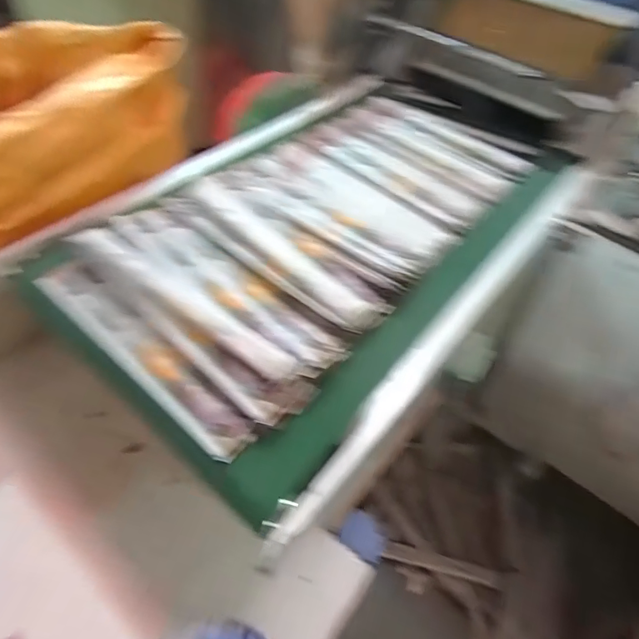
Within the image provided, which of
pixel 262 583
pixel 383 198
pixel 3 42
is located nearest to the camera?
pixel 262 583

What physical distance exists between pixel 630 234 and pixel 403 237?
0.30 m

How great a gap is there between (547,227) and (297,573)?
0.50 m

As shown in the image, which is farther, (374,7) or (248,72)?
(248,72)

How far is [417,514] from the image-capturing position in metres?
1.01

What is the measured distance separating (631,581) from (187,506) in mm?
796

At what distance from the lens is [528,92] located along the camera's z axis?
0.78 meters

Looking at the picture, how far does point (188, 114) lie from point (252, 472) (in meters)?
1.22

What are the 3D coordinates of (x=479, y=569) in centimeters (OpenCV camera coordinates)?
(29.9, 46.0, 96.7)

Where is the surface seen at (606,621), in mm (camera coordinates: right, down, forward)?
(490, 507, 886)

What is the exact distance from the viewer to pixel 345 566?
0.50 m

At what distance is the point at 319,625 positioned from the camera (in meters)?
0.48

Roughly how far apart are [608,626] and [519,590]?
143 mm

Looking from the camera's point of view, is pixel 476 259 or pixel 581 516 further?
pixel 581 516

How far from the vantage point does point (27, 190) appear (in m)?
0.55

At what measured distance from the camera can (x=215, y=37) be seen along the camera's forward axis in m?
1.31

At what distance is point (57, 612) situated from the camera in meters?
0.49

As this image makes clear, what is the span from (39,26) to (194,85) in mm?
606

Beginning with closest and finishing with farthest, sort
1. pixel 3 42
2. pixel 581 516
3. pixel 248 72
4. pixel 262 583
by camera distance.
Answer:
pixel 262 583, pixel 3 42, pixel 581 516, pixel 248 72

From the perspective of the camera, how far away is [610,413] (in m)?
0.81

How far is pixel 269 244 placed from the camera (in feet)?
1.75

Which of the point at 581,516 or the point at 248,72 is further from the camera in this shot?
the point at 248,72

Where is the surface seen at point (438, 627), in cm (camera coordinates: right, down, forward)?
(20.4, 51.8, 89.3)
